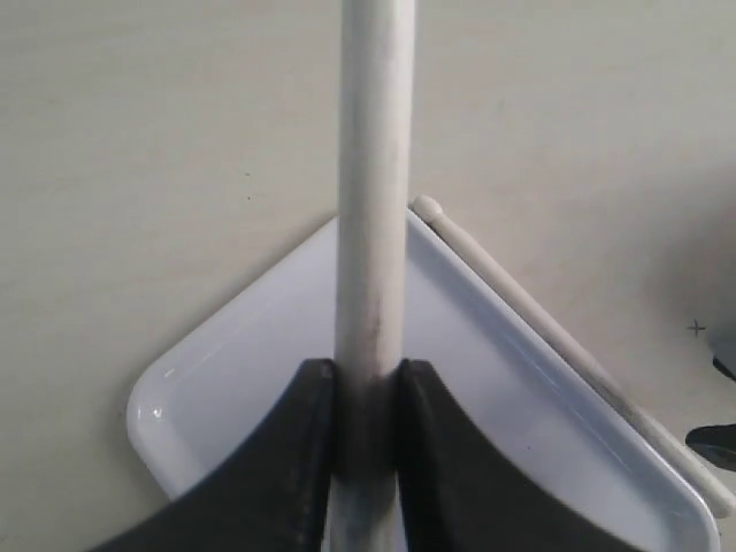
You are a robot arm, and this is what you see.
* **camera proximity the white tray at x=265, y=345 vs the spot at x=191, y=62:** The white tray at x=265, y=345
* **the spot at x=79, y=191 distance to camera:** 0.351 m
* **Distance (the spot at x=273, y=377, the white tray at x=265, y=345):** 0.018 m
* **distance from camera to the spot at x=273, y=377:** 0.309 m
